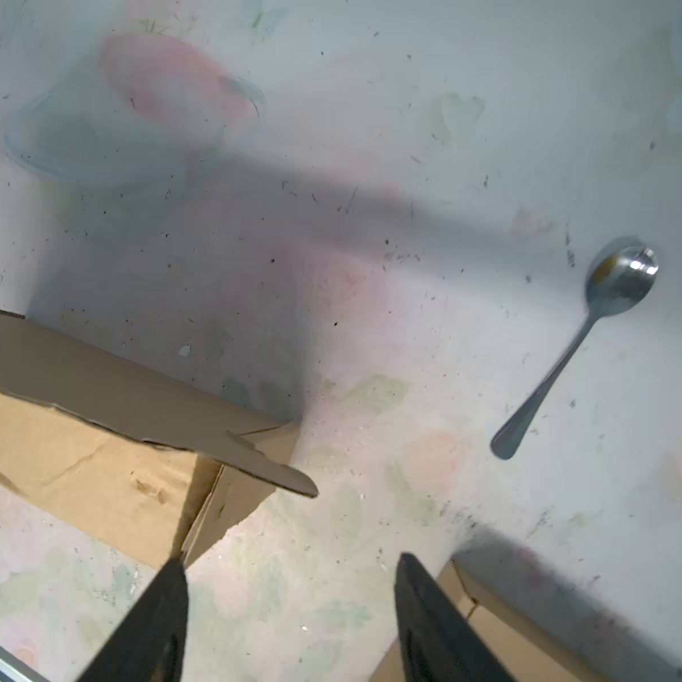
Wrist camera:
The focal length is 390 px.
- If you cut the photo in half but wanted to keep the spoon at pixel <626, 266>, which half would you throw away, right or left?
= left
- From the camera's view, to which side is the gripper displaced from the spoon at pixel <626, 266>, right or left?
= left
